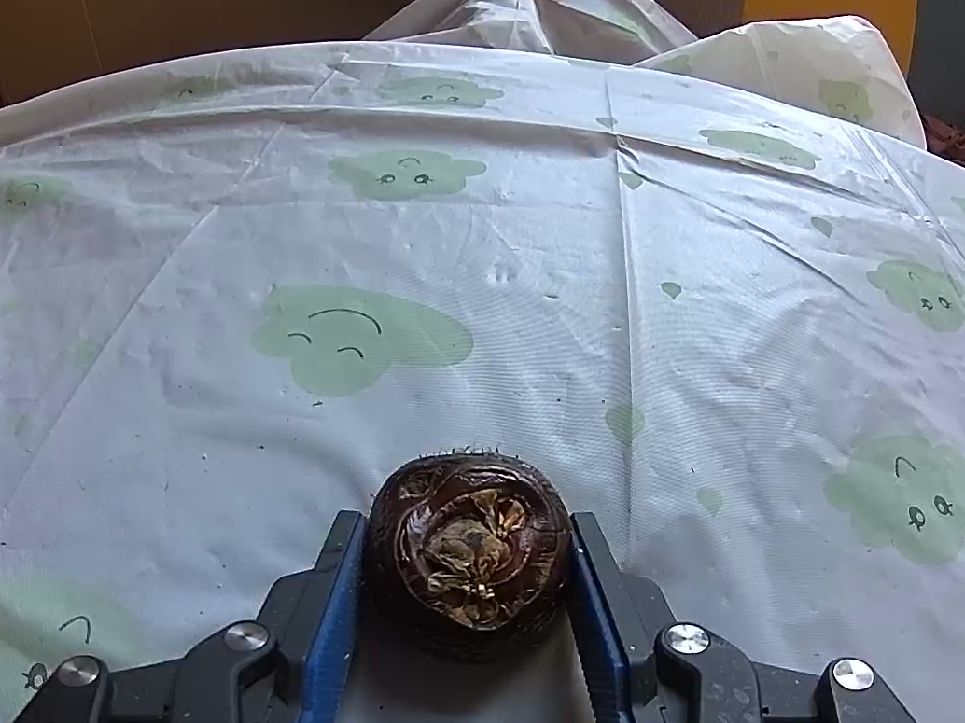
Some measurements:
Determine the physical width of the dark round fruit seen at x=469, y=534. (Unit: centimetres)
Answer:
3.9 centimetres.
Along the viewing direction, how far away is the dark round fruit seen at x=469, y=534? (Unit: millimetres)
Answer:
104 millimetres.
